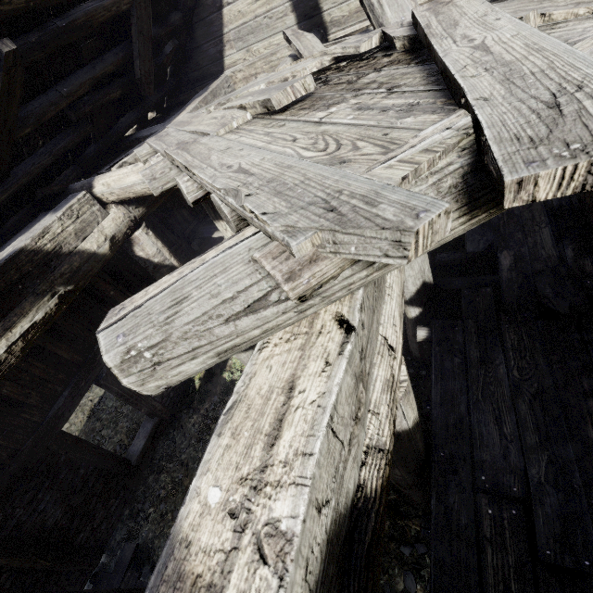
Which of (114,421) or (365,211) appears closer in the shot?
(365,211)

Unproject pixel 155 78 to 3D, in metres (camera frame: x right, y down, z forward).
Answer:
(-2.92, -4.50, 6.12)

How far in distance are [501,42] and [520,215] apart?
15.9ft

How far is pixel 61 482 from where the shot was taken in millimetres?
6156

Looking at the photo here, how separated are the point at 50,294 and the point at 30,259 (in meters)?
0.44

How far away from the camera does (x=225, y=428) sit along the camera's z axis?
40.9 inches

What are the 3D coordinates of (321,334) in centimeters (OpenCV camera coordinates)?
(10, 15, 118)

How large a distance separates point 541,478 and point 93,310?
7973 mm

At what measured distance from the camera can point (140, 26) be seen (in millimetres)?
4734

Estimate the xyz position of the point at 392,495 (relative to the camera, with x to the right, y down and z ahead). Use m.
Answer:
(1.83, 3.80, 5.67)

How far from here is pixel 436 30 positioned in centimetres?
178

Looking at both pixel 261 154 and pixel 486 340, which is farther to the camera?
pixel 486 340

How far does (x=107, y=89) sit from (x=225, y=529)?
21.9 feet

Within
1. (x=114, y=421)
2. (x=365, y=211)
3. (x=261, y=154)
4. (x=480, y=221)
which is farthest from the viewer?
(x=114, y=421)

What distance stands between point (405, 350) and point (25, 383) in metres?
7.48

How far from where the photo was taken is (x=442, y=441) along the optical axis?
3.35 m

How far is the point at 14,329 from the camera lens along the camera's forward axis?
3307 mm

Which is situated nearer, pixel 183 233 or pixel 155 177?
pixel 155 177

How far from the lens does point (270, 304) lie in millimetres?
1103

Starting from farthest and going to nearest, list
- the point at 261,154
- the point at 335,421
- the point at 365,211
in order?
the point at 261,154 > the point at 335,421 > the point at 365,211

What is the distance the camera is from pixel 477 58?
4.22ft

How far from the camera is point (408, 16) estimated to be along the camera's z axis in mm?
3088

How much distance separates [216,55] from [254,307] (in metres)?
7.95
